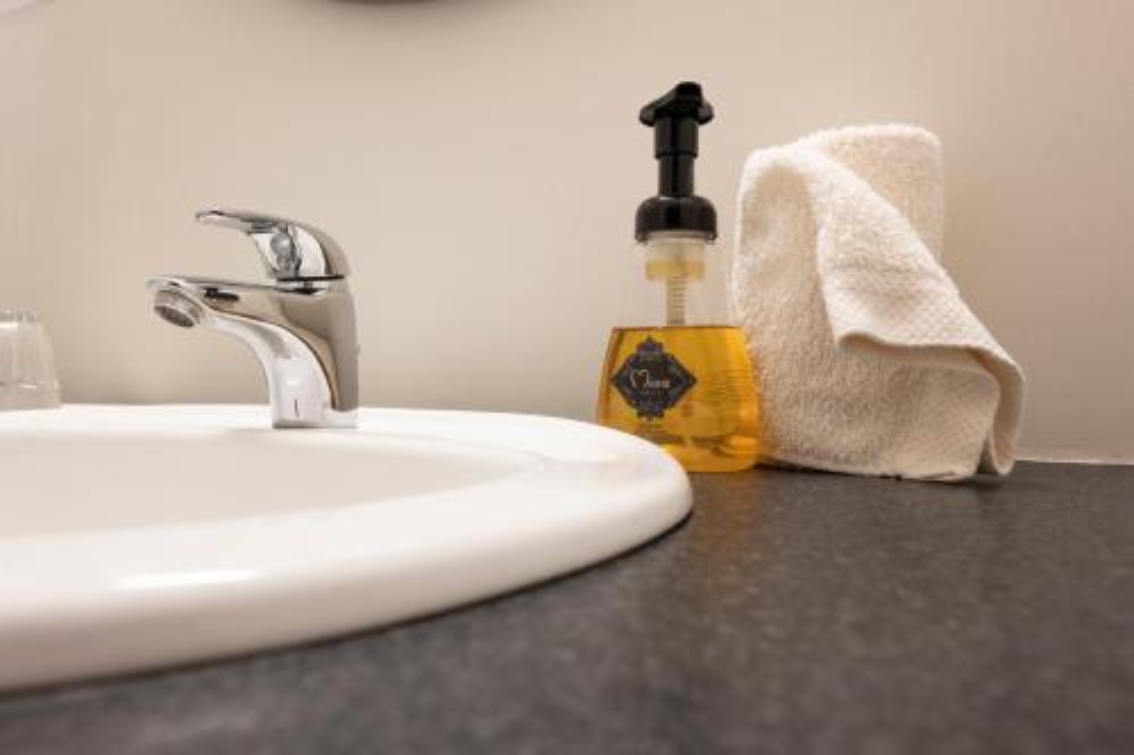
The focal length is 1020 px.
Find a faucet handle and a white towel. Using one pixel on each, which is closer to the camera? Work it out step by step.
Faucet handle: pixel (284, 245), depth: about 57.5 cm
White towel: pixel (867, 311), depth: about 48.2 cm
Comparison: 48.2 < 57.5
Closer: white towel
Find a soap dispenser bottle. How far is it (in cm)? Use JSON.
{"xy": [679, 318], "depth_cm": 56.3}
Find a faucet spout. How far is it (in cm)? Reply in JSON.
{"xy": [280, 338], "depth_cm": 58.0}
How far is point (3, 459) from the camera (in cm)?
59.7
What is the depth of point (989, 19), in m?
0.582
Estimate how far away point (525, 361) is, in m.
0.686
